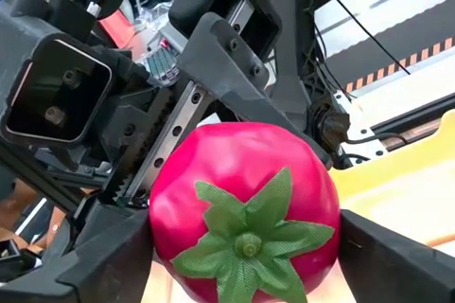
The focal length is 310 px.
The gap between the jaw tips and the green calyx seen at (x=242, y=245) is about 0.03 meters.
